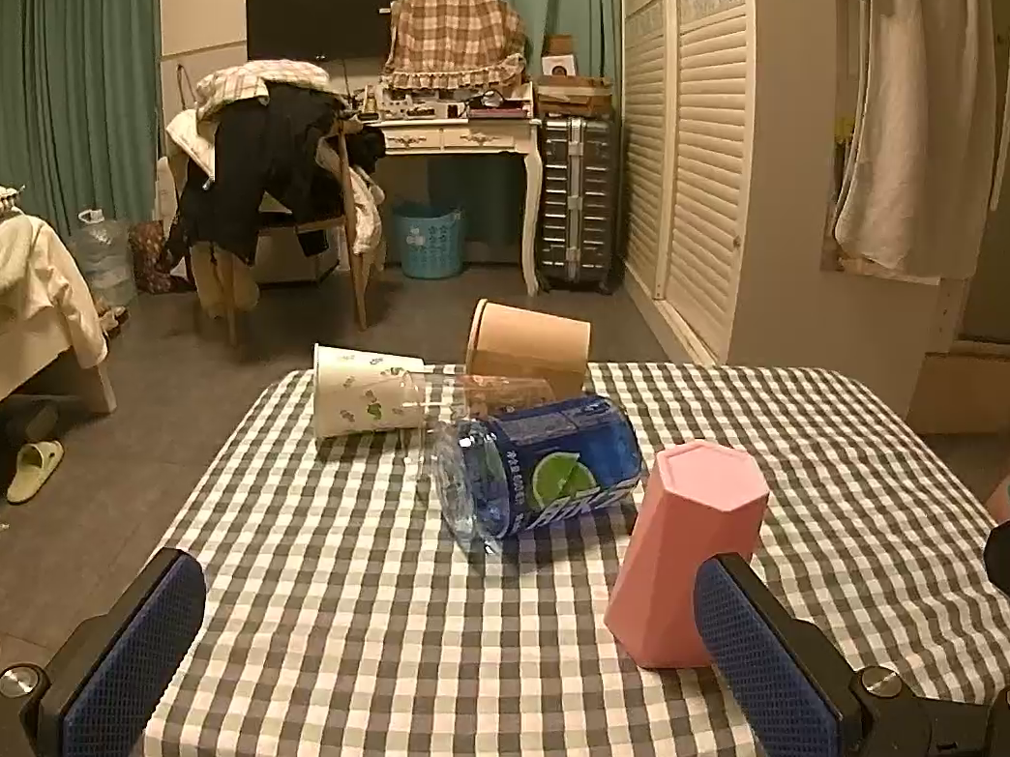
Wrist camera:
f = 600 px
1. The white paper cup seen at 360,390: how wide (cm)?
7.8
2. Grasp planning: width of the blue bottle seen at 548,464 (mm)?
66
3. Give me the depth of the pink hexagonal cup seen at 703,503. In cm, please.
21.5
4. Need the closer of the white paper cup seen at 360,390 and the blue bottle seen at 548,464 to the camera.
blue bottle
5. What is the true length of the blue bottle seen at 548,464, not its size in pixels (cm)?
12.0
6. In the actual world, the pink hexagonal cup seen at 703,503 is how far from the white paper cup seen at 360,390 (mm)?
264
